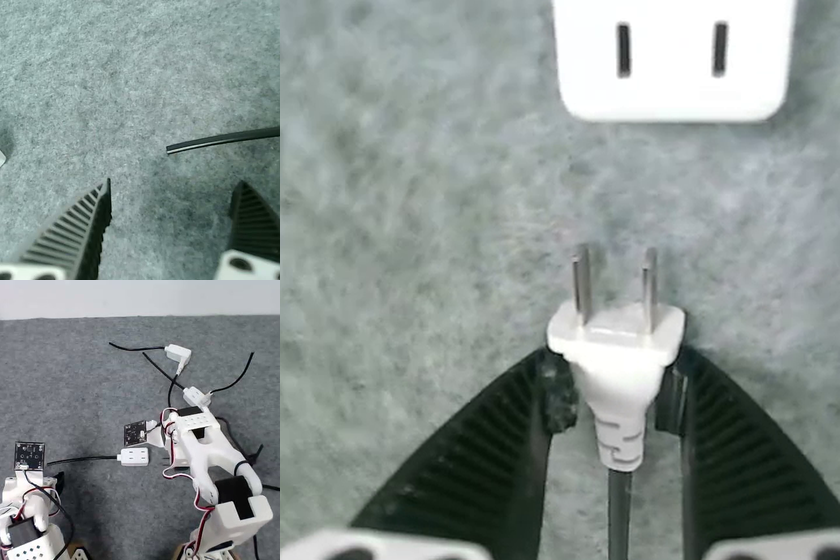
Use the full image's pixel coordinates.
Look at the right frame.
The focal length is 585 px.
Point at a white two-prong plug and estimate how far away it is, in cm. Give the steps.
Pixel: (614, 337)
Endpoints: (547, 331), (664, 370)
Apparent span = √((664 − 547)² + (370 − 331)²) = 123 px
Real span ≈ 2.3 cm
Distance = focal length × real span ÷ apparent span = 585 × 2.3 ÷ 123 = 10.9 cm
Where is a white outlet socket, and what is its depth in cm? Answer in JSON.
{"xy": [672, 34], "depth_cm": 7.4}
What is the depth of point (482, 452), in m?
0.09
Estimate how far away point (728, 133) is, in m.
0.09
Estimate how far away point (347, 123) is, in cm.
9.9
